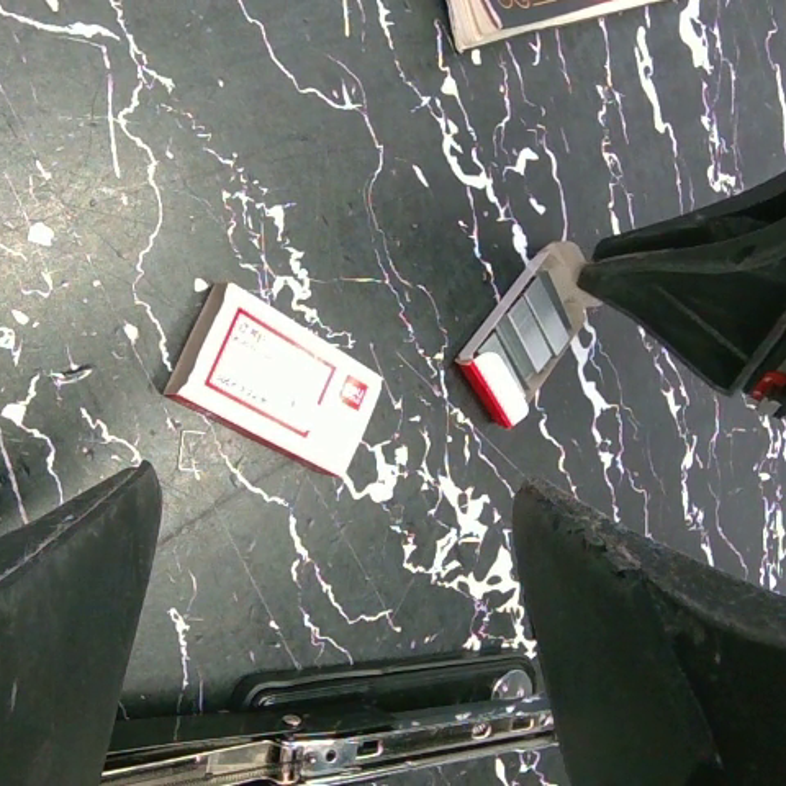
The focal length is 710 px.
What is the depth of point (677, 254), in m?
0.26
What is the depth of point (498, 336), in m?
0.29
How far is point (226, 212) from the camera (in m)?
0.23
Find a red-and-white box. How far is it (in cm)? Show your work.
Position in the image: (259, 375)
Endpoints: (251, 435), (304, 328)
Size in the image = √((304 - 251)² + (435 - 328)²) = 119 px
Real size ≈ 3.9 cm
Distance = focal length · real size / size in the image = 710 · 3.9 / 119 = 23.3 cm
